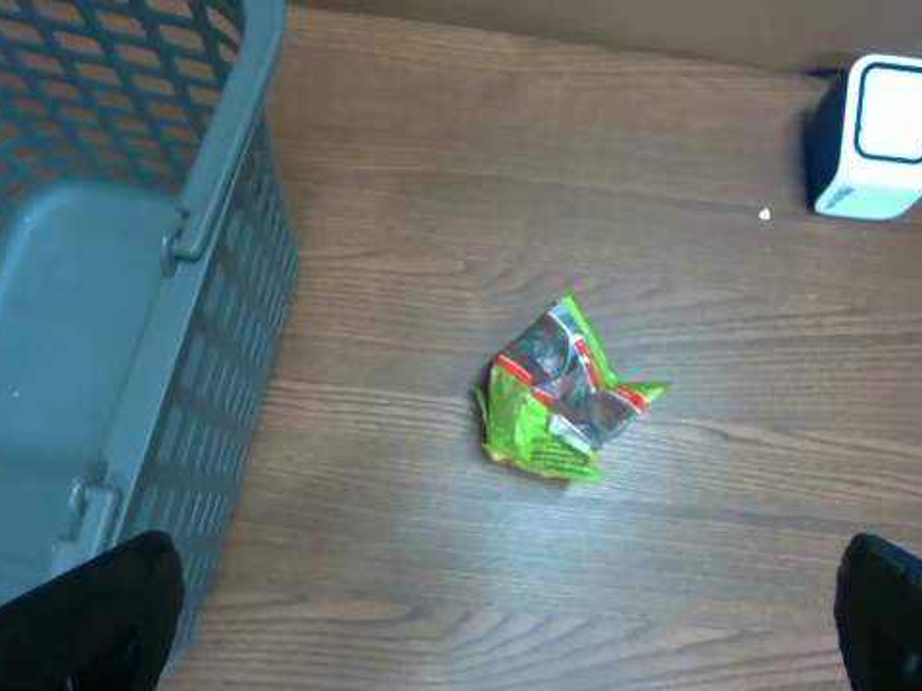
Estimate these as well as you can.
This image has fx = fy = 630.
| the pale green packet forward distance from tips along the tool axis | 344 millimeters |
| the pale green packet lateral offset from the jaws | 45 millimeters right |
